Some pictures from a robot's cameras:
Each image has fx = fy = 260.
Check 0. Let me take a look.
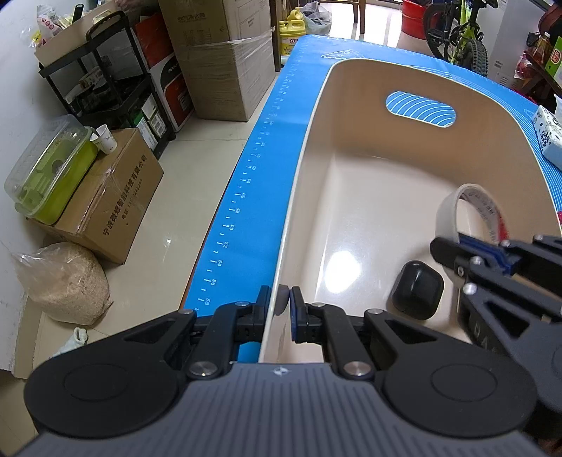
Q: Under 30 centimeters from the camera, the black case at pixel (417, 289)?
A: Yep.
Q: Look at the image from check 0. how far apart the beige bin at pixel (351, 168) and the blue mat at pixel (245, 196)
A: 12.1 centimeters.
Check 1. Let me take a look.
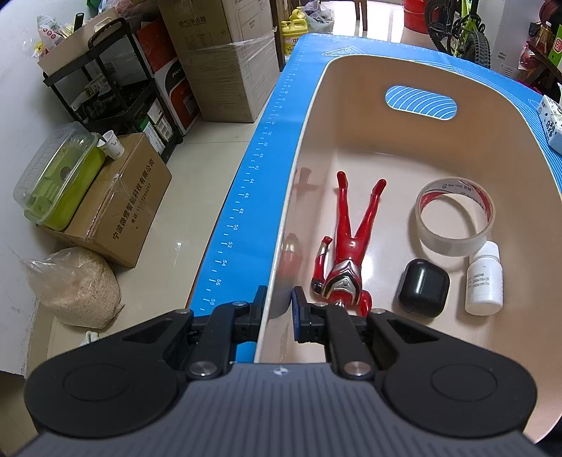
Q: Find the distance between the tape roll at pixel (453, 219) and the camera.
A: 23.2 centimeters.
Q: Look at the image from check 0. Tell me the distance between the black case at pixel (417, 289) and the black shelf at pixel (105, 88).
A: 99.4 centimeters.
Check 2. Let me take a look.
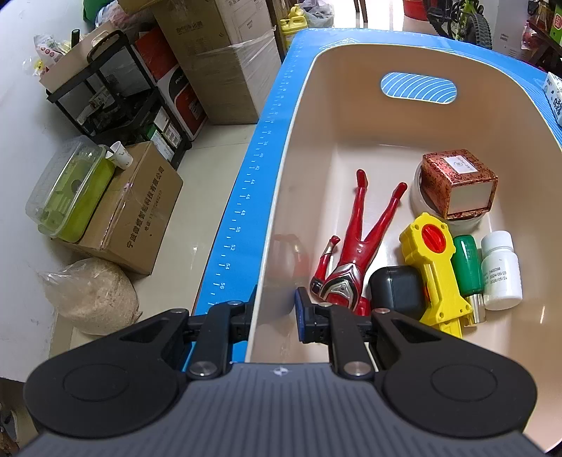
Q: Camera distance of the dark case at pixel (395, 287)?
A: 17.9 centimeters.
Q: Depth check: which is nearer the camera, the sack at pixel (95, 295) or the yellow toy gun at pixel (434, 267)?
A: The yellow toy gun.
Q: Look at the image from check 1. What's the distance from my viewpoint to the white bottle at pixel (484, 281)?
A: 17.2 centimeters.
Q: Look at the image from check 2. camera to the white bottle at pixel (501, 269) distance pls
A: 15.3 centimeters.
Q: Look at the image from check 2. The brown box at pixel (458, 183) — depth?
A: 17.2 centimeters.
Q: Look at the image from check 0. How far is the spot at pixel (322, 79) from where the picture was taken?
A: 37.9 centimeters.
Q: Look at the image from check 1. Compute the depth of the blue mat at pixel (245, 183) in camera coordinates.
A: 28.8 centimeters.
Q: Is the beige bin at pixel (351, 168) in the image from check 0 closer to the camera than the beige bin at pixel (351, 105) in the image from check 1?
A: Nope.
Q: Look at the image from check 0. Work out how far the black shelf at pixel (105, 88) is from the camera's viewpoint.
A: 64.1 centimeters.
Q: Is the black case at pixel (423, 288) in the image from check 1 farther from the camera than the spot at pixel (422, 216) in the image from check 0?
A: Nope.
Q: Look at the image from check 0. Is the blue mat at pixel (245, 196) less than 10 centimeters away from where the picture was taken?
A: Nope.
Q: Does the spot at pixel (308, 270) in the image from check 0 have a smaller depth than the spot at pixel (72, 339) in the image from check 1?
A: Yep.
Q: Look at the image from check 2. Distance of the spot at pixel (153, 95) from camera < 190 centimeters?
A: Yep.
